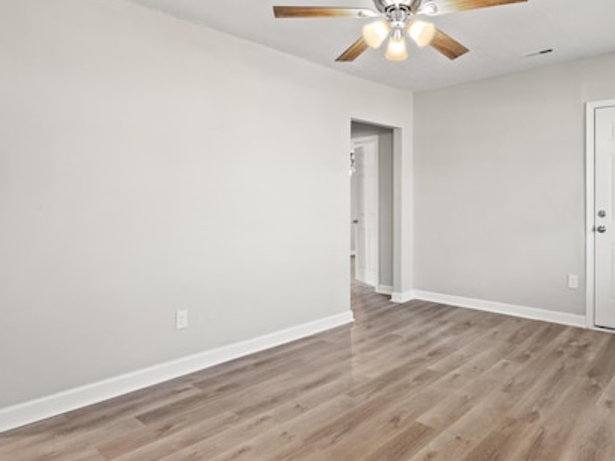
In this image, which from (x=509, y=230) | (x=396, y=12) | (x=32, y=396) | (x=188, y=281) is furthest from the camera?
(x=509, y=230)

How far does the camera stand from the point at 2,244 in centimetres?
263

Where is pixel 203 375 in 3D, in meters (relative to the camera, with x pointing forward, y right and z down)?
(3.31, -0.70, 1.01)

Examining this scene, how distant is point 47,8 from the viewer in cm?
267

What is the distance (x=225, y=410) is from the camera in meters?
2.75

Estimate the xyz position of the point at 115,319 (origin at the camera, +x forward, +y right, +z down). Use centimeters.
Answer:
(304, -119, 55)

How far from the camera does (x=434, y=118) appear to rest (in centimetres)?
499

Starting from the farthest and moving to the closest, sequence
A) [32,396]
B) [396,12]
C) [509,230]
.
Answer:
[509,230]
[32,396]
[396,12]

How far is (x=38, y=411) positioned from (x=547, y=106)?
4.63 metres

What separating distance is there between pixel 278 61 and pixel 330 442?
295 cm

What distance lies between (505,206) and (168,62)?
3.45 metres

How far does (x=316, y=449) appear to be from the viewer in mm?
2273

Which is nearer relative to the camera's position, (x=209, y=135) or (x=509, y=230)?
(x=209, y=135)

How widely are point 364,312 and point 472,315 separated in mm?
1144

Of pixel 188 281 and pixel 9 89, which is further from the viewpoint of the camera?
pixel 188 281

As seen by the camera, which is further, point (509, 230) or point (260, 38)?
point (509, 230)

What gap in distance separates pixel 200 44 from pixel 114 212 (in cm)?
136

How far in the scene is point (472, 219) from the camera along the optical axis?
4725 millimetres

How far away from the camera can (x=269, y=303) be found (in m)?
3.84

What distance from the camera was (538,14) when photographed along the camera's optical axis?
9.24 ft

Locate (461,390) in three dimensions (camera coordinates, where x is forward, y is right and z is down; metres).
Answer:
(2.81, 1.00, 1.03)

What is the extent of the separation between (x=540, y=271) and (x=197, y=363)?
3266 mm

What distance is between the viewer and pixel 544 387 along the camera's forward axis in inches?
109
